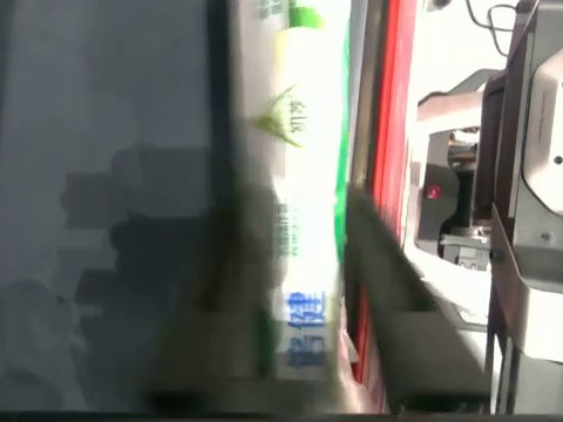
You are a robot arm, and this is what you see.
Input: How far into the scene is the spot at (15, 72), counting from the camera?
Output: 15.0 centimeters or so.
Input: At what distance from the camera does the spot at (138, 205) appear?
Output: Around 15.2 centimeters.
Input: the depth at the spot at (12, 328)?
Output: It's 14.7 centimeters away.
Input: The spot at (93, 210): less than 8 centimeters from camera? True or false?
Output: False
